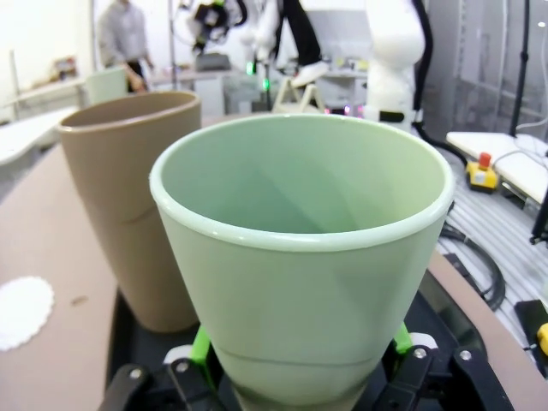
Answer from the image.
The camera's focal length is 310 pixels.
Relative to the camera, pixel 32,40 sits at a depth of 2.661 meters.
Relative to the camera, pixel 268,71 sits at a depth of 1.862 meters.
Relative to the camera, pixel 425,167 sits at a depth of 0.084 meters.
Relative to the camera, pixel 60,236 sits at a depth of 0.311 meters.
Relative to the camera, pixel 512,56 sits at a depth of 2.011 meters.
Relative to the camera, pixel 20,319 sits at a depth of 0.201 meters.
